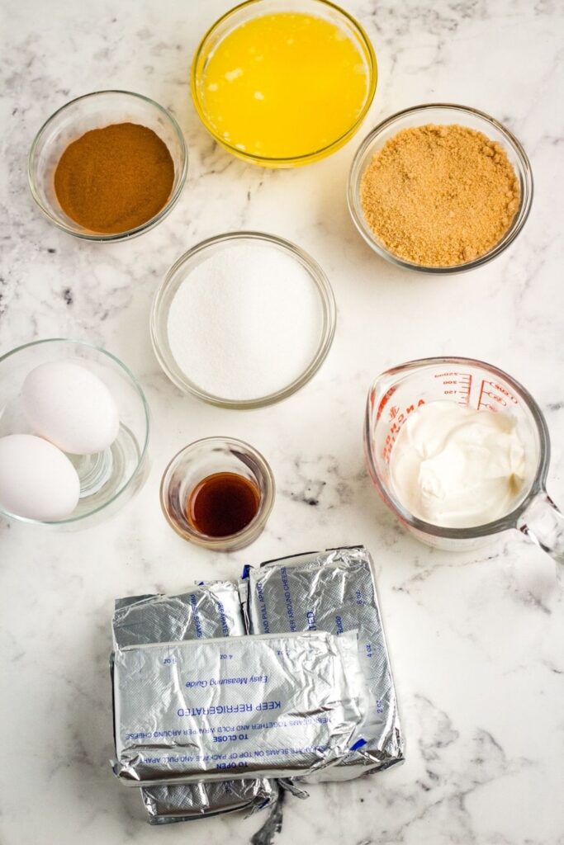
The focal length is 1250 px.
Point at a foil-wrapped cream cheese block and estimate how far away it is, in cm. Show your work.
Position in the image: (235, 706)
Endpoints: (115, 722), (363, 691)
Size in pixels = √((363 − 115)² + (722 − 691)²) = 250 px
Physical size ≈ 11.5 cm
Depth = focal length × physical size ÷ size in pixels = 1250 × 11.5 ÷ 250 = 57.5 cm
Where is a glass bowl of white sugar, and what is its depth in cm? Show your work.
Position in the image: (244, 319)
Endpoints: (155, 353), (329, 285)
Size in pixels = √((329 − 155)² + (353 − 285)²) = 187 px
Physical size ≈ 9.7 cm
Depth = focal length × physical size ÷ size in pixels = 1250 × 9.7 ÷ 187 = 64.8 cm
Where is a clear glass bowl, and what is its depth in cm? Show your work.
Position in the image: (441, 118)
Endpoints: (349, 177), (530, 171)
Size in pixels = √((530 − 349)² + (177 − 171)²) = 181 px
Physical size ≈ 9.5 cm
Depth = focal length × physical size ÷ size in pixels = 1250 × 9.5 ÷ 181 = 65.6 cm
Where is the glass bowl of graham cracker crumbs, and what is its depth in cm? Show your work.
Position in the image: (441, 187)
Endpoints: (349, 195), (532, 182)
Size in pixels = √((532 − 349)² + (195 − 182)²) = 183 px
Physical size ≈ 9.5 cm
Depth = focal length × physical size ÷ size in pixels = 1250 × 9.5 ÷ 183 = 64.9 cm
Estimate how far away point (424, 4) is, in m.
0.682
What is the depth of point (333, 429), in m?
0.658
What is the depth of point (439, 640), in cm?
63.4
